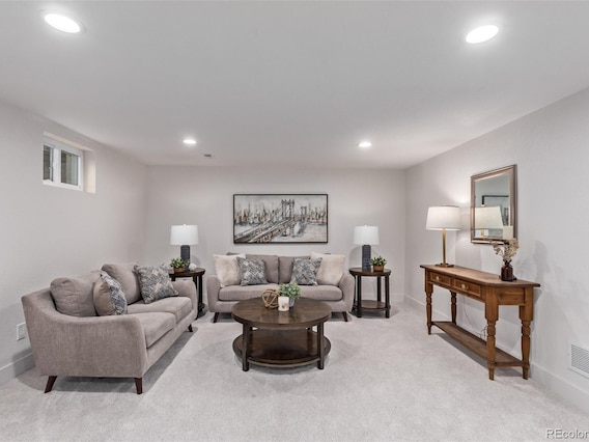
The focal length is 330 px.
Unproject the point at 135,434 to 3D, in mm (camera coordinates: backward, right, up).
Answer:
(-2038, -1009, -1349)

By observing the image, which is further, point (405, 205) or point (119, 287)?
point (405, 205)

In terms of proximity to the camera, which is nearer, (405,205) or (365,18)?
(365,18)

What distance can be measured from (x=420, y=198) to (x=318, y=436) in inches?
162

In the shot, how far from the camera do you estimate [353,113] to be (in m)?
3.03

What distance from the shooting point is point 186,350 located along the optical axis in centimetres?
344

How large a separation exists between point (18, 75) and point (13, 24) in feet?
2.43

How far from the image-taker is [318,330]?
10.2ft

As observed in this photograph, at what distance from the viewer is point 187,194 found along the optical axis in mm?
5591

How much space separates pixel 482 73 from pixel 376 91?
694 mm

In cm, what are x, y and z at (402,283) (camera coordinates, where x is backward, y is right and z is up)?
(-592, 192, -112)

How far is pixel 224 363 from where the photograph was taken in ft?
10.2

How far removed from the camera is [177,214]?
559 cm

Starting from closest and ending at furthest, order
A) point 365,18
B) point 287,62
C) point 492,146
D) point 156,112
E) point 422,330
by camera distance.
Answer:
point 365,18 < point 287,62 < point 156,112 < point 492,146 < point 422,330

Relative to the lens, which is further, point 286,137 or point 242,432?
point 286,137

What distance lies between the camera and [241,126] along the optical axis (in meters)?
3.38

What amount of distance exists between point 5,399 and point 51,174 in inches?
86.0

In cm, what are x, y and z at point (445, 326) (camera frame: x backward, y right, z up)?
(-386, 174, -121)

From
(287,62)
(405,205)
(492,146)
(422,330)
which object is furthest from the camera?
(405,205)

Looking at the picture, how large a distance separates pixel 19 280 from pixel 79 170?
5.27ft

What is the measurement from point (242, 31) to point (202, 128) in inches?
72.3

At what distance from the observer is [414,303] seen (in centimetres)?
540

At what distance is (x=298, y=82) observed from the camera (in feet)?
7.75
